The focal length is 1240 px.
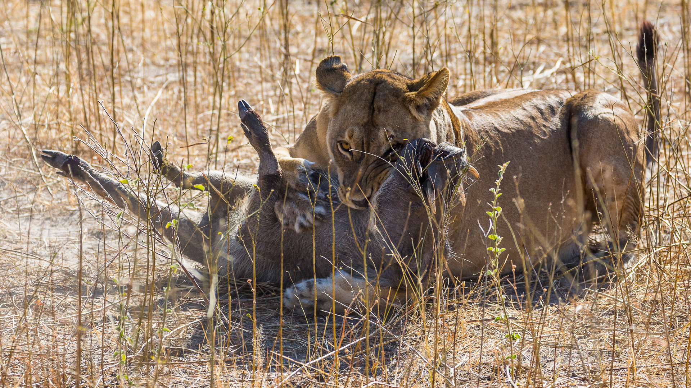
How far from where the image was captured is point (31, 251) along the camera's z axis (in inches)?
298

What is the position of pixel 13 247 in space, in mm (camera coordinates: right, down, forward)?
(-2052, 332, 7660)

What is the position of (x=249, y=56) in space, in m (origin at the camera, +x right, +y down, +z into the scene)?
(-1.22, -1.76, 15.84)

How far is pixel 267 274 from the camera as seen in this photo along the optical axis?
7055mm

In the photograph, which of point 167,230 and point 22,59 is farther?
point 22,59

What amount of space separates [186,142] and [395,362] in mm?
5772

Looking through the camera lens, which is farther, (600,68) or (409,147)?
(600,68)

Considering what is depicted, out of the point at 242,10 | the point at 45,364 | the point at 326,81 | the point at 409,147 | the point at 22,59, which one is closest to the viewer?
the point at 45,364

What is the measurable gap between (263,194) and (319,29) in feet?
34.4

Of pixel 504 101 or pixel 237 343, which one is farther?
pixel 504 101

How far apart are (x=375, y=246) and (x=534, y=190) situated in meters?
1.91

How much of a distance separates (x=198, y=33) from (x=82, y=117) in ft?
4.79

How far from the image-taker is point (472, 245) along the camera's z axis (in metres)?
7.66

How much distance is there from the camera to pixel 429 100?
6723 millimetres

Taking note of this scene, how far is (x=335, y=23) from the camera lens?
51.5ft

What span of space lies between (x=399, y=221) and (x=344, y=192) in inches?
12.6

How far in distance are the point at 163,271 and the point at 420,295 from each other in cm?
185

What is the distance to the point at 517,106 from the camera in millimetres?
8406

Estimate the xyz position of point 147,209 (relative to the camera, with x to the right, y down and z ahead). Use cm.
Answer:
(-81, 6, 511)

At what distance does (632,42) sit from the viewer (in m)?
16.4

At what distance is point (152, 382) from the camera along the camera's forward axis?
479cm

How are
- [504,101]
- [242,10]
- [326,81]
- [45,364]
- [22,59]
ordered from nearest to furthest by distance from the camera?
[45,364]
[326,81]
[504,101]
[22,59]
[242,10]

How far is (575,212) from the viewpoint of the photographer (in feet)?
28.3
